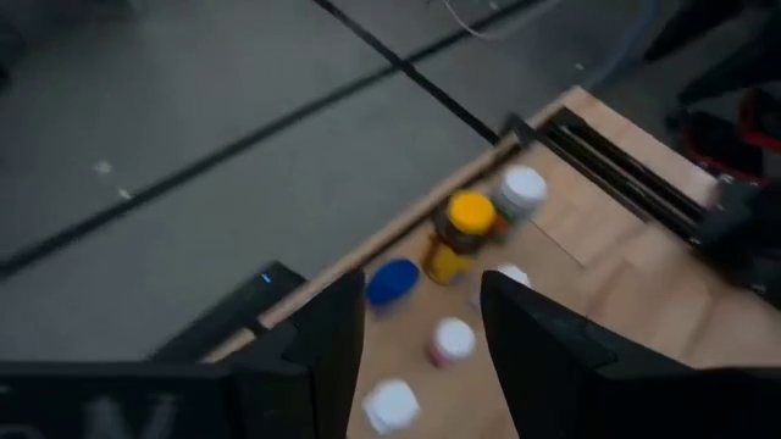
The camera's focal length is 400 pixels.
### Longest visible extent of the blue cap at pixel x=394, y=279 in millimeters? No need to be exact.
64 millimeters.

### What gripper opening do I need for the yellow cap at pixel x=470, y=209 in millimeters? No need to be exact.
51 millimeters.

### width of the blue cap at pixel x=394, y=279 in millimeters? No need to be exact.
37 millimeters.

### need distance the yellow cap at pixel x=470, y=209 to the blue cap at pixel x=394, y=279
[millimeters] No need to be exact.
113 millimeters.

